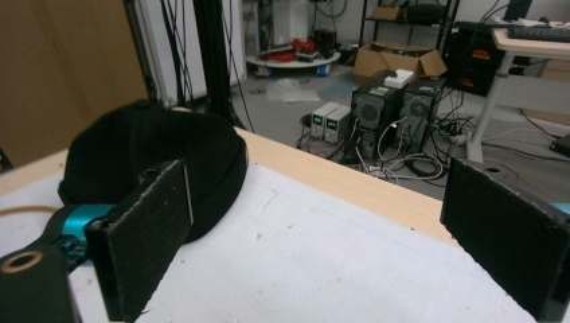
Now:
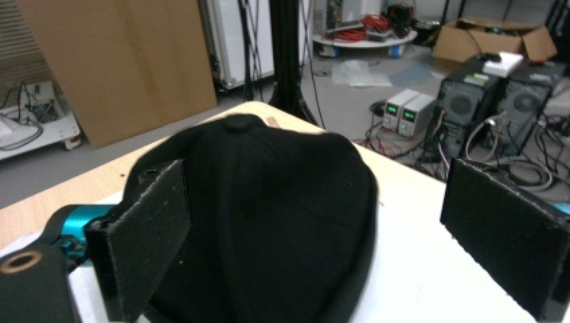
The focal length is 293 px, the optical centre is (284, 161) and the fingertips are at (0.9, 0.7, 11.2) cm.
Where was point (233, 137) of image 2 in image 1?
[138, 112]
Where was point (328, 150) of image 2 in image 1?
[209, 123]
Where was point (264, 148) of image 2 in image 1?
[159, 118]
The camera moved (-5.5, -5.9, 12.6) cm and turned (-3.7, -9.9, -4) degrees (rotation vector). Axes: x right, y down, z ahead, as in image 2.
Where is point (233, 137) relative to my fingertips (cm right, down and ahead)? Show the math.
In image 1: (138, 112)
Lens distortion: small
With the camera's turn undone = (138, 112) rotated by (3.7, 9.9, 4) degrees = (199, 88)
Disparity in y = 88 - 137 = -49 px
Pixels from centre = 88 - 161 = -73 px
Depth = (focal length * move down - pixels from centre * move ahead) / disparity = (293 * (-5.9) - (-73) * 12.6) / (-49) = (-1728.7 - (-919.8)) / (-49) = -808.9 / (-49) = 16.5 cm
Right of the camera = (x - centre x) * depth / focal length = (233 - 284) * 16.5 / 293 = -2.9 cm
Down from the camera = (y - centre y) * depth / focal length = (137 - 161) * 16.5 / 293 = -1.4 cm
Offset = (right, down, depth) - fingertips = (-2.9, -1.4, 16.5) - (0.9, 0.7, 11.2) = (-3.8, -2.1, 5.3) cm
Between the fingers? no
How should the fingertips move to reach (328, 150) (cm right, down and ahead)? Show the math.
In image 1: (209, 123)
Lens distortion: small
With the camera's turn undone = (209, 123) rotated by (3.7, 9.9, 4) degrees = (264, 102)
Disparity in x = 264 - 328 = -64 px
Pixels from centre = 264 - 284 = -20 px
Depth = (focal length * move right - pixels from centre * move ahead) / disparity = (293 * (-5.5) - (-20) * 12.6) / (-64) = (-1611.5 - (-252)) / (-64) = -1359.5 / (-64) = 21.2 cm
Right of the camera = (x - centre x) * depth / focal length = (328 - 284) * 21.2 / 293 = 3.2 cm
Down from the camera = (y - centre y) * depth / focal length = (150 - 161) * 21.2 / 293 = -0.8 cm
Offset = (right, down, depth) - fingertips = (3.2, -0.8, 21.2) - (0.9, 0.7, 11.2) = (2.3, -1.5, 10.0) cm
Between the fingers? no
